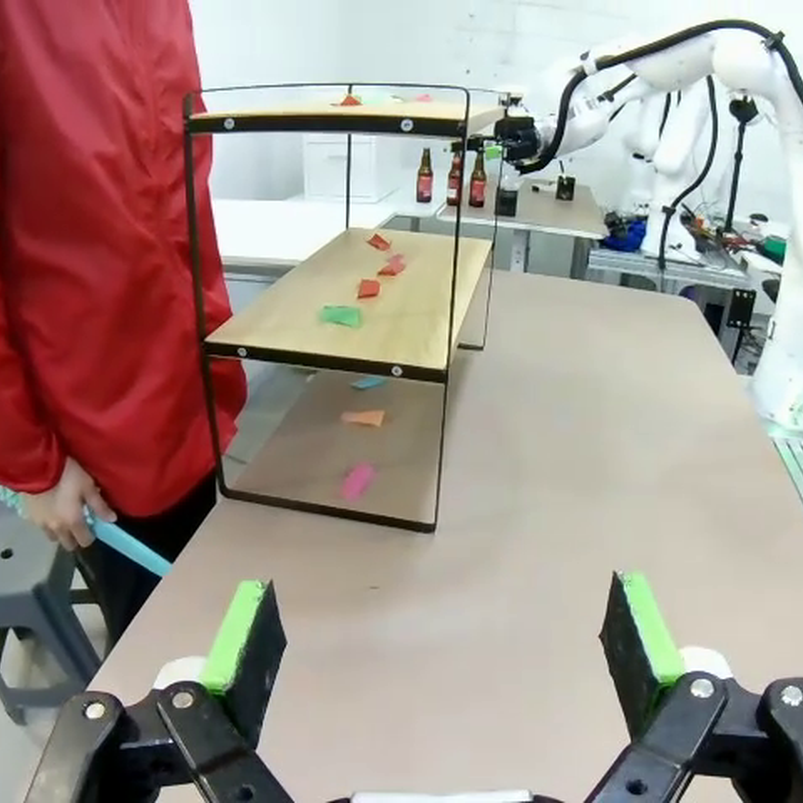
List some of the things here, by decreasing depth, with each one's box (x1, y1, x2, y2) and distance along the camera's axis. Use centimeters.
1. brown glass bottle: [468, 151, 487, 207]; 222.0 cm
2. brown glass bottle: [417, 147, 433, 202]; 219.8 cm
3. white box: [304, 134, 403, 202]; 209.2 cm
4. orange paper scrap: [341, 410, 385, 428]; 69.4 cm
5. pink paper scrap: [341, 462, 375, 502]; 58.5 cm
6. red paper scrap: [358, 279, 380, 299]; 58.3 cm
7. green paper scrap: [320, 304, 361, 328]; 52.0 cm

